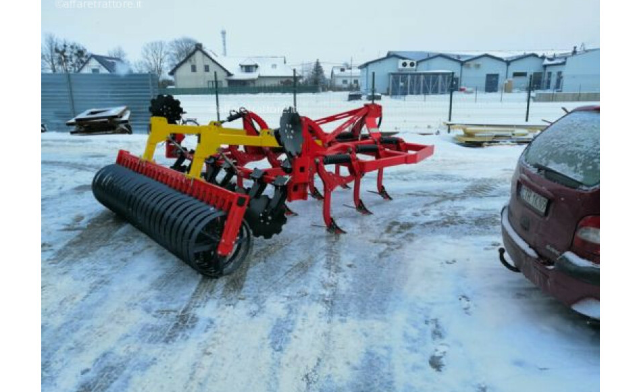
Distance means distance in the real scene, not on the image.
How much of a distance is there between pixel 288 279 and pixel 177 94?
3113 centimetres

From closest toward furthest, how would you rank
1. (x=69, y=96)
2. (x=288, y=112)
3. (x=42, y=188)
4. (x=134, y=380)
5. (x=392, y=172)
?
(x=134, y=380) < (x=288, y=112) < (x=42, y=188) < (x=392, y=172) < (x=69, y=96)

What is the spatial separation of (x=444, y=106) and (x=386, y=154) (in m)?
20.9

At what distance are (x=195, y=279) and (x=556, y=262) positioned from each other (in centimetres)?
302

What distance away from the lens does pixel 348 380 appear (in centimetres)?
275

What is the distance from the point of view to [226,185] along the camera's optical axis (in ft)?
17.2

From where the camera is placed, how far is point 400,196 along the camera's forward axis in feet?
22.9

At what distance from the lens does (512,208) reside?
369 centimetres

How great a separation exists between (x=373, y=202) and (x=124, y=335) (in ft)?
13.9

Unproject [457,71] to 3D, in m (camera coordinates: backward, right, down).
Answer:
(-44.91, 14.76, -12.99)

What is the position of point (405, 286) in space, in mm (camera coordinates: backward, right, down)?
(-3958, 818, 830)

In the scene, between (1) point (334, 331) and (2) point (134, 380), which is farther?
(1) point (334, 331)

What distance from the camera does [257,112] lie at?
20841 millimetres

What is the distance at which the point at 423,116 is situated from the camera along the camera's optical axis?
20415 mm

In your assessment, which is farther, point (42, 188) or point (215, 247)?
point (42, 188)

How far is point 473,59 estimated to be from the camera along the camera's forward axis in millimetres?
44730

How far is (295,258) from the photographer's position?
4.58 m

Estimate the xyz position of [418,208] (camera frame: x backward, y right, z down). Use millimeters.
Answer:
(-6356, 1505, 179)

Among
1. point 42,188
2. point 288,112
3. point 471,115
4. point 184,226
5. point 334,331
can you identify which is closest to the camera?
point 334,331

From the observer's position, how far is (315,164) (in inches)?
199

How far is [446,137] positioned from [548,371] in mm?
11249

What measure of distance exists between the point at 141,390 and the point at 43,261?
259cm

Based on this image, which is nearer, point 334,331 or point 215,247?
point 334,331
